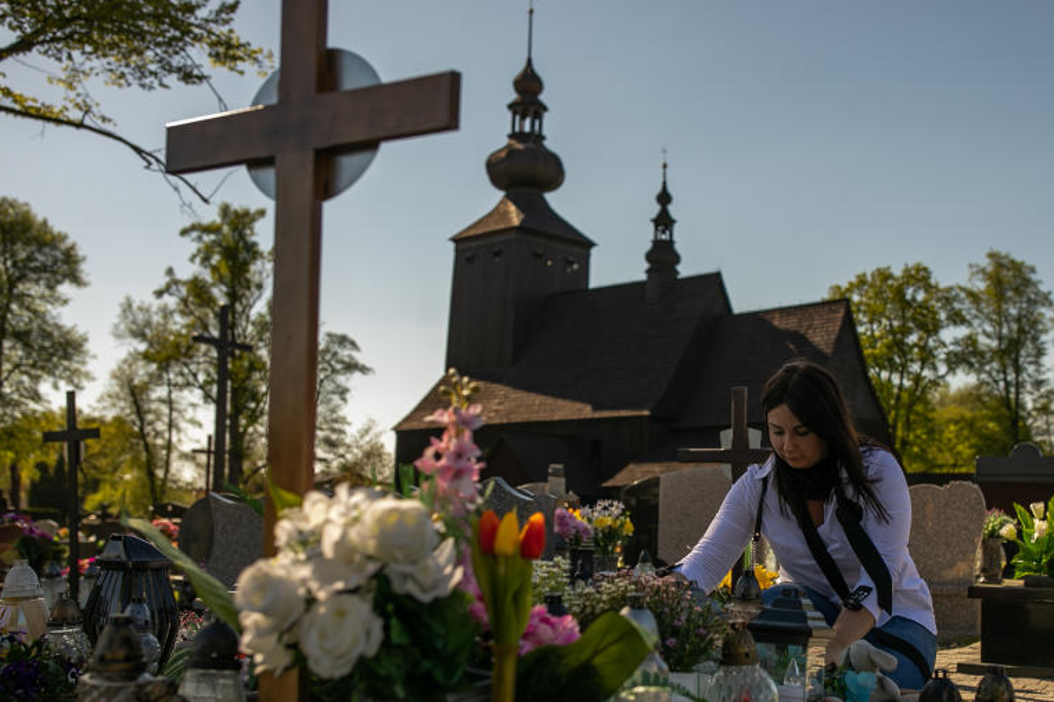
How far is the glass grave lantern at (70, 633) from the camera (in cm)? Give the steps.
Edges: (61, 593), (80, 666)
Real span ~ 30.5 cm
Span in pixels = sqrt((80 - 61)**2 + (666 - 593)**2) = 75 px
Focal length ~ 1130 px
Depth = focal length * real span / span in pixels = 1130 * 30.5 / 75 = 459.5 cm
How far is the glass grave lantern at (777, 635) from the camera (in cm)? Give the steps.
Edges: (781, 585), (781, 685)
Real span ~ 33.0 cm
Span in pixels = 685 - 585 = 100 px
Depth = focal length * real span / span in pixels = 1130 * 33.0 / 100 = 372.9 cm
